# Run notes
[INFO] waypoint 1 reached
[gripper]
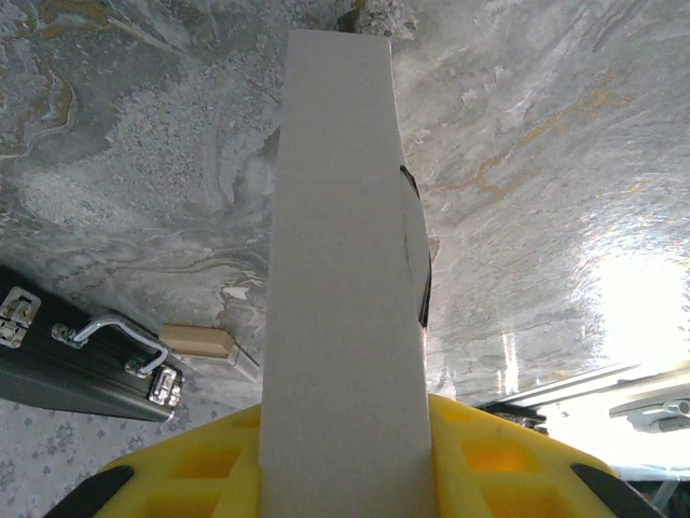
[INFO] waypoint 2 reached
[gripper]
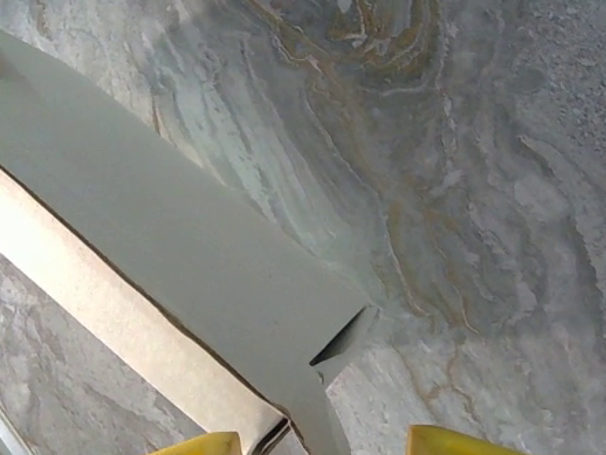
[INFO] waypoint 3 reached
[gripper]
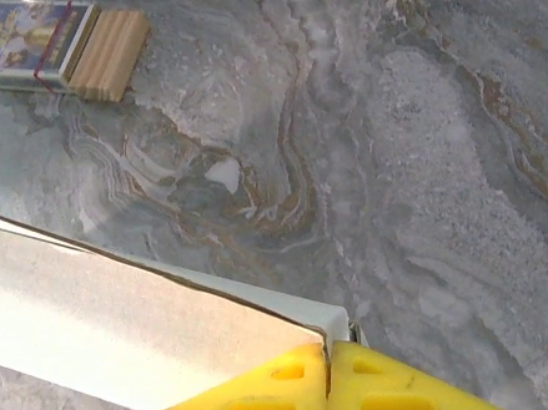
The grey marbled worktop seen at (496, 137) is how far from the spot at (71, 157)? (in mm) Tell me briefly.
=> It's about 243 mm.
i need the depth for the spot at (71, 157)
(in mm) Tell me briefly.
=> Its depth is about 301 mm.
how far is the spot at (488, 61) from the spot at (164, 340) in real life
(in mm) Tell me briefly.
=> I get 240 mm.
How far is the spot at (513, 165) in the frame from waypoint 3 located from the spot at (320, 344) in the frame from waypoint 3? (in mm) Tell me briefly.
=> It's about 191 mm.
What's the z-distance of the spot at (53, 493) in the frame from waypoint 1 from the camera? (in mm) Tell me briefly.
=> The camera is 662 mm from the spot at (53, 493) in the frame from waypoint 1.
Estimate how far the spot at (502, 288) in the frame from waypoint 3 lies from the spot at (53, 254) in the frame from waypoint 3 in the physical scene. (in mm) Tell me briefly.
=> Somewhere around 188 mm.
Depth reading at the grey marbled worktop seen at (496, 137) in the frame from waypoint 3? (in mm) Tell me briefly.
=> Depth: 245 mm.
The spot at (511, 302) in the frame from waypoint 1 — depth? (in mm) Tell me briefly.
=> Somewhere near 257 mm.
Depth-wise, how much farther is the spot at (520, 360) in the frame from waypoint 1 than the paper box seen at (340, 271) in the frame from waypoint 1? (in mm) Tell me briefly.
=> The spot at (520, 360) in the frame from waypoint 1 sits 267 mm further back.
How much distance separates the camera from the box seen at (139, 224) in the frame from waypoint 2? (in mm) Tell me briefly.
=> 135 mm from the camera.
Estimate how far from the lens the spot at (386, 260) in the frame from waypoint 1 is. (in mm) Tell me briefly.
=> About 81 mm from the camera.
